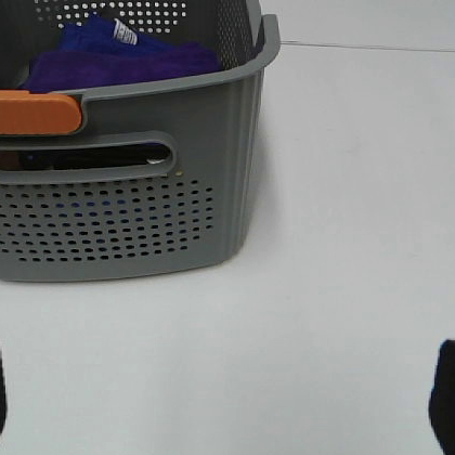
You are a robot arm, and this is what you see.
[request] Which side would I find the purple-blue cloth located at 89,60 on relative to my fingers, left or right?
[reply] Left
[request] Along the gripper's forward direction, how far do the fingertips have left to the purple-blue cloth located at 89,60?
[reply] Around 423 mm
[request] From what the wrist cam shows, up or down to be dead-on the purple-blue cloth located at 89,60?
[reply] Up
